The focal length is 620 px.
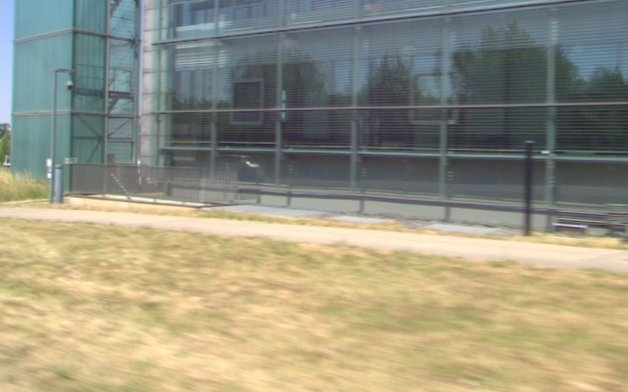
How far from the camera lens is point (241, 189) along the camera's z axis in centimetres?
1936

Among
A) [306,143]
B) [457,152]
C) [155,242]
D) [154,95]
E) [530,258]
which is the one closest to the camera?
[530,258]

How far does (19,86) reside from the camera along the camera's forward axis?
30.9 metres

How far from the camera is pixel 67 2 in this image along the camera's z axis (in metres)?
27.4

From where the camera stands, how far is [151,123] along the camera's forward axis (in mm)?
21702

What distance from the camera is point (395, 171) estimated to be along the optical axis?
16417 mm

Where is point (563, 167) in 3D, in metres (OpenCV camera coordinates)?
(5.68, -0.62, 13.90)

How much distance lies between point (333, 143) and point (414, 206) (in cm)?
275

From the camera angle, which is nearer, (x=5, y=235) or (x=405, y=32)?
(x=5, y=235)

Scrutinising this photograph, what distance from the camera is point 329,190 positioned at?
16.5m

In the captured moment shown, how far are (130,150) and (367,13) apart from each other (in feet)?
56.9

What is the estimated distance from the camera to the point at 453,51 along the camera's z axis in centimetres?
1491

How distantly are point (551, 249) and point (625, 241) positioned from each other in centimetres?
274

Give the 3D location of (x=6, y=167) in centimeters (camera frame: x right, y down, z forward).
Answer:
(-1499, -140, 3112)

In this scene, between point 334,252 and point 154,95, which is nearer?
point 334,252

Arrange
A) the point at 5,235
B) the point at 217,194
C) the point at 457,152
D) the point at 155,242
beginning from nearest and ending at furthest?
the point at 155,242 < the point at 5,235 < the point at 457,152 < the point at 217,194

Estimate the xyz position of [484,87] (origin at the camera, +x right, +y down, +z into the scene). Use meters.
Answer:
(4.28, -2.61, 15.27)

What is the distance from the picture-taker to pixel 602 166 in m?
13.4

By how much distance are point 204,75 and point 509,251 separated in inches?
508

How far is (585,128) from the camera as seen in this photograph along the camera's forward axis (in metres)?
12.9

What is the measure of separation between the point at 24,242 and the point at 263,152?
30.5 ft

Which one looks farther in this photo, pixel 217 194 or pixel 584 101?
pixel 217 194

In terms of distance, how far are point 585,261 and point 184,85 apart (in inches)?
578
